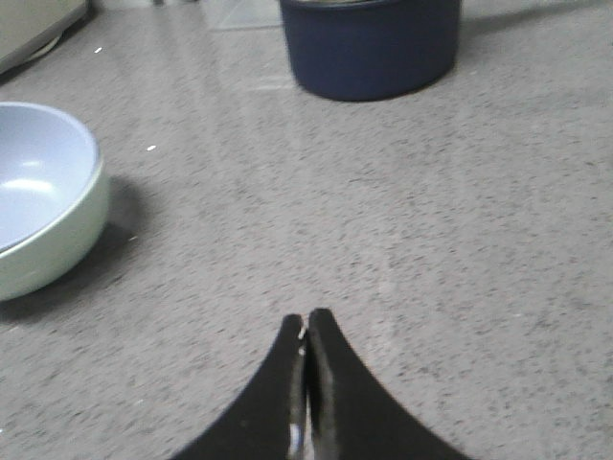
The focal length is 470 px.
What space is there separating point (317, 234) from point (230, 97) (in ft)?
0.681

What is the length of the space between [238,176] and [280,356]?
28.1cm

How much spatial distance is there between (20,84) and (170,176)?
29.8 cm

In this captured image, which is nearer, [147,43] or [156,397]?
[156,397]

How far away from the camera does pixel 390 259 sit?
0.921ft

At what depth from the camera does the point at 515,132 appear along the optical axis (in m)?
0.350

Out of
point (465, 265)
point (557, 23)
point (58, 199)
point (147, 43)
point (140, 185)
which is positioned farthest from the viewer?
point (147, 43)

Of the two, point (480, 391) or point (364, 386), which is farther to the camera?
point (480, 391)

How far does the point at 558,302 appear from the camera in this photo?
24.4cm

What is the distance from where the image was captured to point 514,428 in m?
0.203

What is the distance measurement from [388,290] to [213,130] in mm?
228

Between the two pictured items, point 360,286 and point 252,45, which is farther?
point 252,45

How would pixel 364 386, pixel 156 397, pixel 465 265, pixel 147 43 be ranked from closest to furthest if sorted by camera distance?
pixel 364 386
pixel 156 397
pixel 465 265
pixel 147 43

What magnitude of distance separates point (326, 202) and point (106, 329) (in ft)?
0.518

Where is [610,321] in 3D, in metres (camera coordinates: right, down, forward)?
(0.150, 0.050, 0.232)

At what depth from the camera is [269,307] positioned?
269 millimetres

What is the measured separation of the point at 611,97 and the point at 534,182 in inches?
4.91

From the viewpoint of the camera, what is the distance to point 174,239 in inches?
12.65

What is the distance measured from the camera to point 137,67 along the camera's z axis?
52.8cm

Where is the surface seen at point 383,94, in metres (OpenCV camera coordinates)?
(0.069, -0.107, 0.408)

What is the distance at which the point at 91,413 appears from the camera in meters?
0.238

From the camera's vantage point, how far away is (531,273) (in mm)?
259

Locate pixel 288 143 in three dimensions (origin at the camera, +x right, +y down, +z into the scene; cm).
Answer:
(-1.2, -6.2, 38.3)
